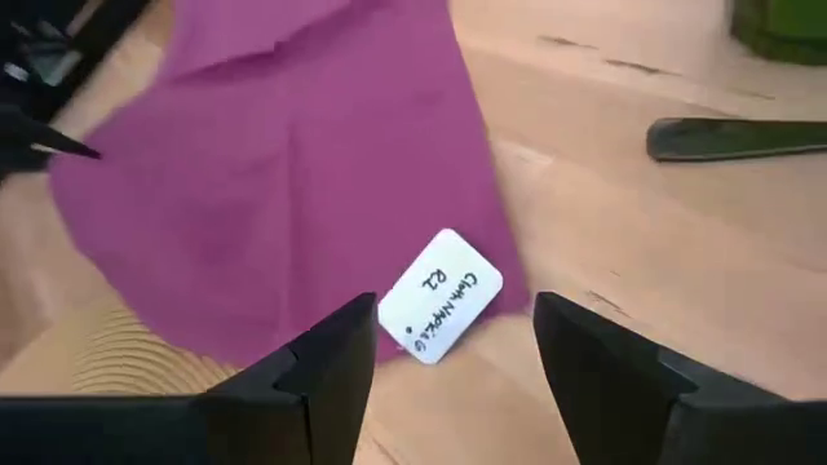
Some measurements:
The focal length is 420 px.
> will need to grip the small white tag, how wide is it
3.4 centimeters
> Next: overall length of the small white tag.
4.8 centimeters
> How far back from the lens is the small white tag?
16.4 centimeters
